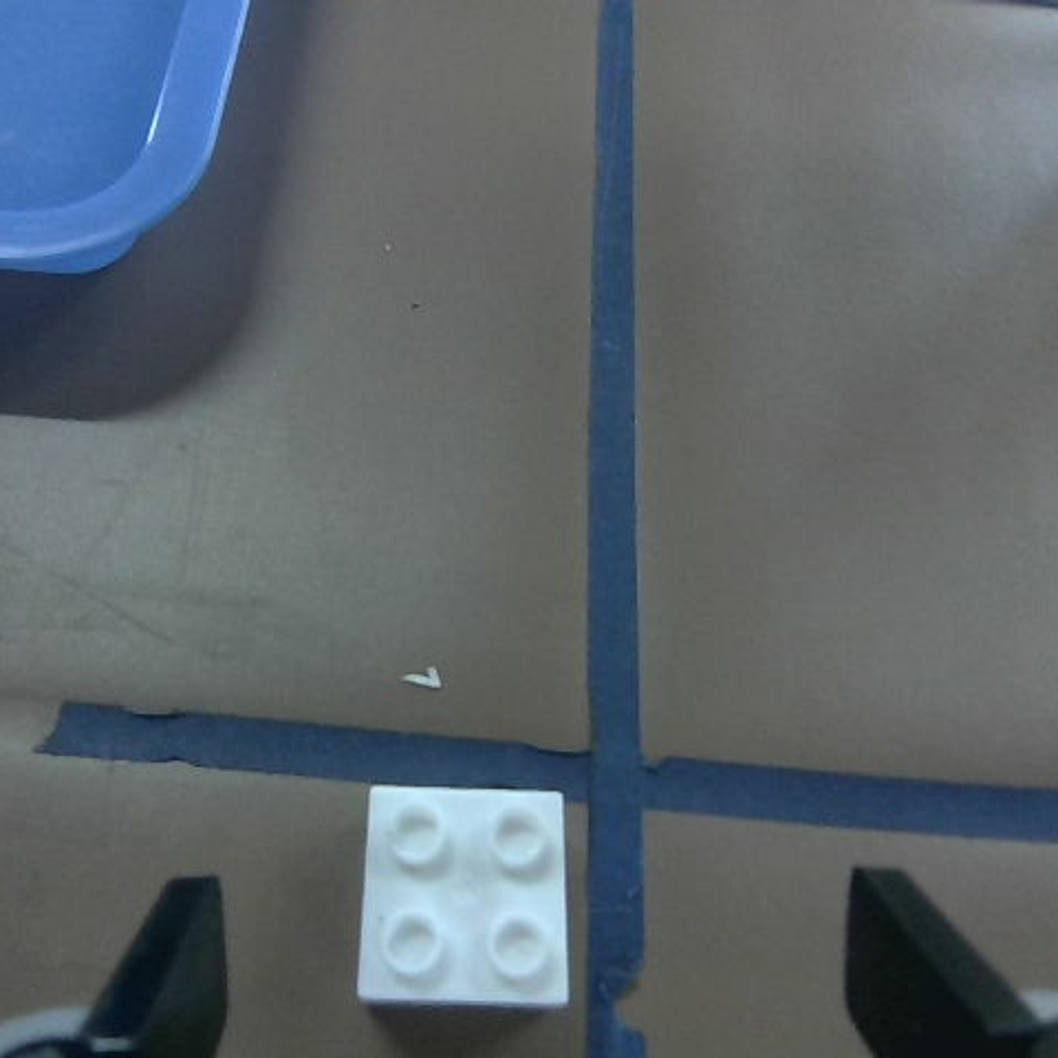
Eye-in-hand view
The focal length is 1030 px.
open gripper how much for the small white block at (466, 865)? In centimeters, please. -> 3.1 centimeters
